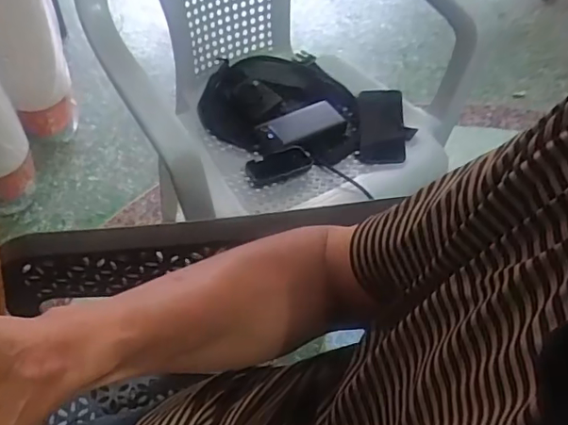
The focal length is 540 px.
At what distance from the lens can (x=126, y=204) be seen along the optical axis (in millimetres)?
1299

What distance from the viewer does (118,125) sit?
1.415m

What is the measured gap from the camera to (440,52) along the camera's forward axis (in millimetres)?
1757

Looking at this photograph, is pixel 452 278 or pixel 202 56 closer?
pixel 452 278

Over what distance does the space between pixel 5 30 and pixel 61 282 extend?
2.626ft

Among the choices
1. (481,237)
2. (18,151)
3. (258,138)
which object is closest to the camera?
(481,237)

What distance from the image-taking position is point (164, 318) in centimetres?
29.3

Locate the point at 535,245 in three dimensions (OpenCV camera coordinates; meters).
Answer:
(0.116, 0.016, 0.258)

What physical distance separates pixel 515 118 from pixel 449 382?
4.890 feet

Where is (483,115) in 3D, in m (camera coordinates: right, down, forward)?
(0.568, -0.275, 1.607)

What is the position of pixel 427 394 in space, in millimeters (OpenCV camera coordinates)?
(73, 94, 274)

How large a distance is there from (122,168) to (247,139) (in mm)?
544

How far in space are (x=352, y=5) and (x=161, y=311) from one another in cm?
174.3

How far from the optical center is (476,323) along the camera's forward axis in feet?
0.866

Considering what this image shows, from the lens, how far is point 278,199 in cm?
87.0

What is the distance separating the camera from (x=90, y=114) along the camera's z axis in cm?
143.2

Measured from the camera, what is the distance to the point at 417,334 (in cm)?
30.0

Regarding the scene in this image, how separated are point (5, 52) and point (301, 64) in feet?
2.043

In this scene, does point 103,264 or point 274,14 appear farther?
point 274,14

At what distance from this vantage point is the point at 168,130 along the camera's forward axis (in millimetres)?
645

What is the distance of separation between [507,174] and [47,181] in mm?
1235

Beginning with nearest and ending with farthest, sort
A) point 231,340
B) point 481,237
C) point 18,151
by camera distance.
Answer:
point 481,237
point 231,340
point 18,151

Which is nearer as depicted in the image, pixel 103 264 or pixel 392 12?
pixel 103 264
